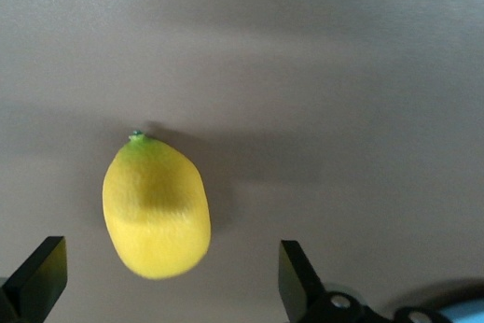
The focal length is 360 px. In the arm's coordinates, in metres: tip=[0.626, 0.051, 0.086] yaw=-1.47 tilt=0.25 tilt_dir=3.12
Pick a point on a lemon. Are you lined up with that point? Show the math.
Lemon: at (157, 214)
Going straight down, the gripper lands at: (178, 214)
Error right in the picture ≈ -0.012 m
Error up in the picture ≈ 0.001 m
Picture right, in the arm's axes = (cos(yaw), sin(yaw)) = (cos(-1.47), sin(-1.47)) = (0.101, -0.995)
Picture up, in the arm's axes = (-sin(yaw), cos(yaw)) = (0.995, 0.101)
Move = error right × picture right + error up × picture up = -0.012 × (0.101, -0.995) + 0.001 × (0.995, 0.101) = (0.000, 0.012) m
Target = tip + move = (0.626, 0.051) + (0.000, 0.012) = (0.626, 0.063) m
Distance to move = √(0.000² + 0.012²) = 0.012 m
Lined up (within 0.02 m)? 0.012 < 0.02, so yes
